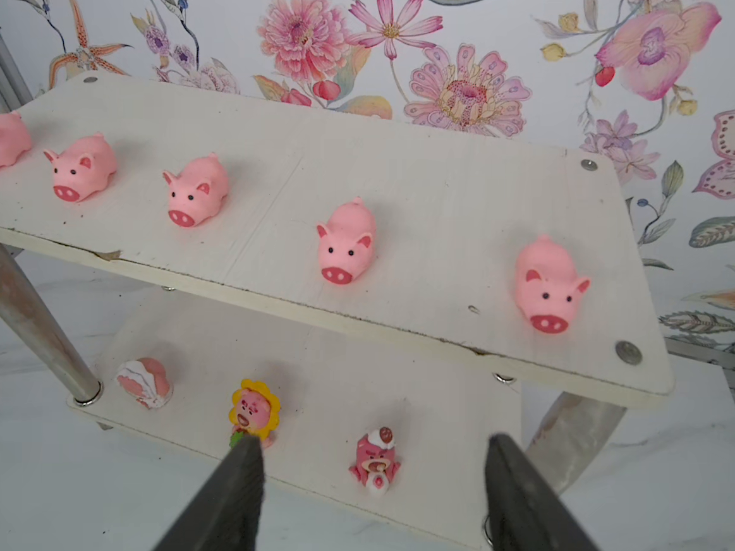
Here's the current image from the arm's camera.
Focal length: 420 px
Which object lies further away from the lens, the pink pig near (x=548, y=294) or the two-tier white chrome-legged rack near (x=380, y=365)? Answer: It would be the two-tier white chrome-legged rack.
